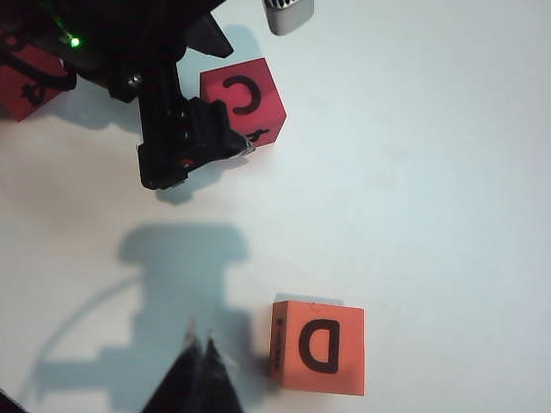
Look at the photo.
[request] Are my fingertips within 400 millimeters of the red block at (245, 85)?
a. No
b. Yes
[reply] b
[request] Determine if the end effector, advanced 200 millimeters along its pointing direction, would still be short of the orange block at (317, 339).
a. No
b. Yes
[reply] a
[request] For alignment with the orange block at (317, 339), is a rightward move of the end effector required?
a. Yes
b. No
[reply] a
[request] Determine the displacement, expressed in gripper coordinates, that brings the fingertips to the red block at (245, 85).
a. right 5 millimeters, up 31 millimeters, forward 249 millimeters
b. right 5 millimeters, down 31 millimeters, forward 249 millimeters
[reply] b
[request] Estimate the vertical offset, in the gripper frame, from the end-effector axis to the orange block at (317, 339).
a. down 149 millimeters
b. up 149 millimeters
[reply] a
